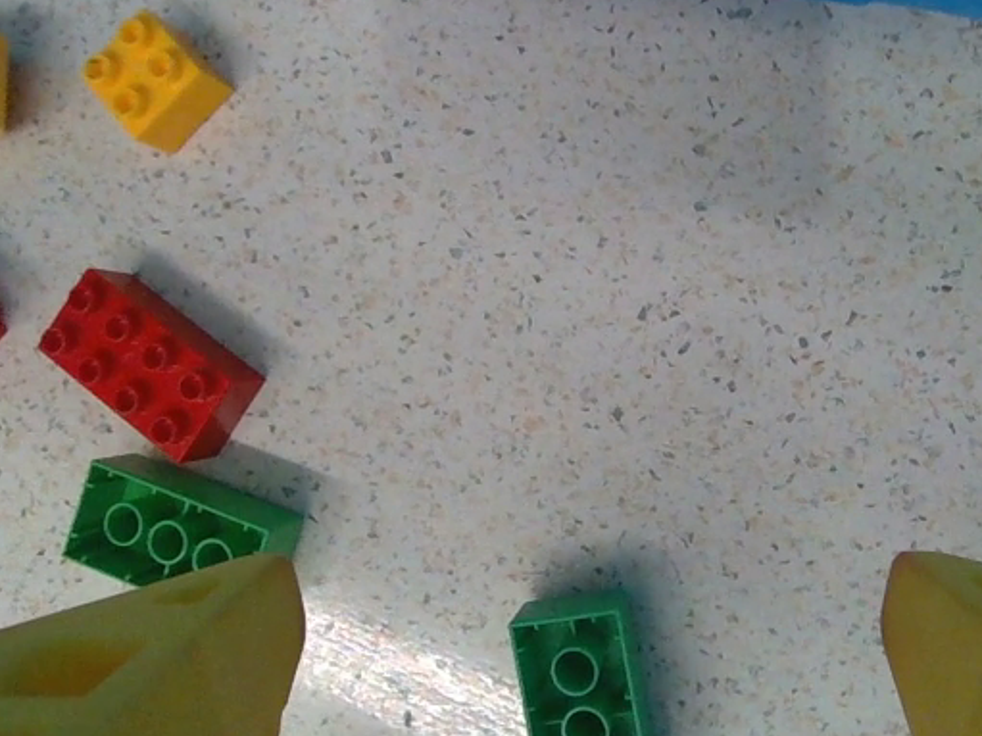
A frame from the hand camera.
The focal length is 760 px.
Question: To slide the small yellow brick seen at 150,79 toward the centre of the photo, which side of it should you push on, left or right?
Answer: Left

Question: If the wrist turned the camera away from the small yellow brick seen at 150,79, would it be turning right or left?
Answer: Right

